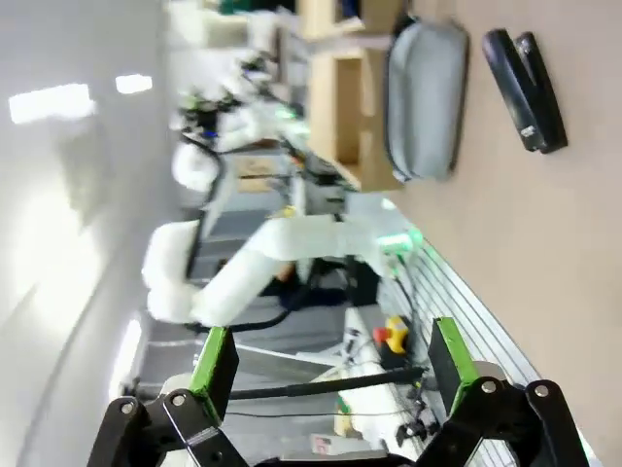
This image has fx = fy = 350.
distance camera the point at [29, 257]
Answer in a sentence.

Along the camera's viewing axis, the point at [29, 257] is 175.3 cm out.

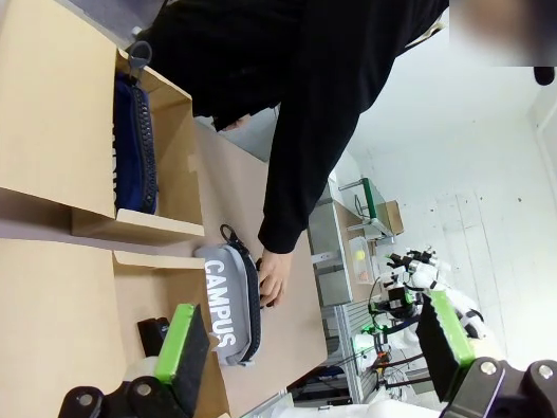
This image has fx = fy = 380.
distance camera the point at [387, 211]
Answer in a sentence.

Along the camera's viewing axis, the point at [387, 211] is 298.4 cm out.

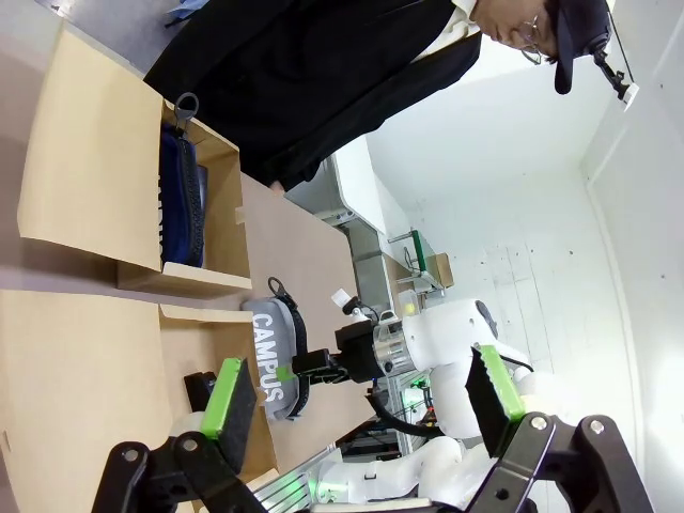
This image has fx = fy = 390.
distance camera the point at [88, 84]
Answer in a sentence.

Along the camera's viewing axis, the point at [88, 84] is 31.9 cm out.

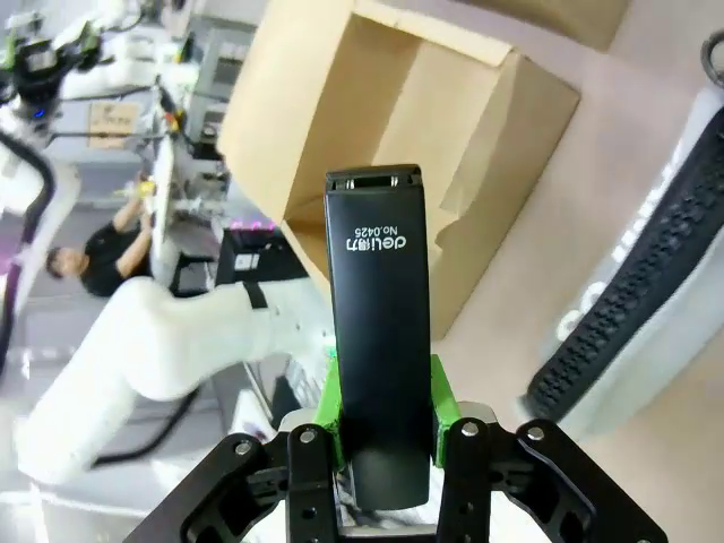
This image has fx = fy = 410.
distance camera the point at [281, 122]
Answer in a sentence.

Along the camera's viewing axis, the point at [281, 122] is 40.0 cm out.

